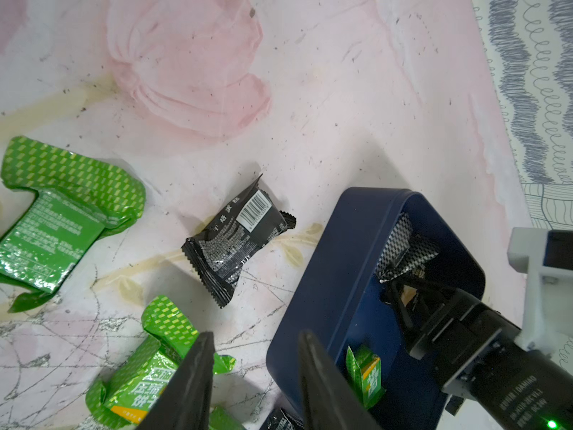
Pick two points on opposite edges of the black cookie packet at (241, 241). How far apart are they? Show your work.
Actual size ~ 6.9 cm
Edge pixels: (200, 277), (278, 209)
Apparent size = sqrt((278 - 200)**2 + (277 - 209)**2) = 103 px
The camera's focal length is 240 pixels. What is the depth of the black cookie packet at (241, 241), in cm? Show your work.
Distance from the camera = focal length * actual size / apparent size = 240 * 6.9 / 103 = 16.1 cm
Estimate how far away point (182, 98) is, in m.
0.16
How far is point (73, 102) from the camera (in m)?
0.13
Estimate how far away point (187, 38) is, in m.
0.16
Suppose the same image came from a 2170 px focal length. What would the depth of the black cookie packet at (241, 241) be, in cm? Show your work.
Distance from the camera = focal length * actual size / apparent size = 2170 * 6.9 / 103 = 145.4 cm
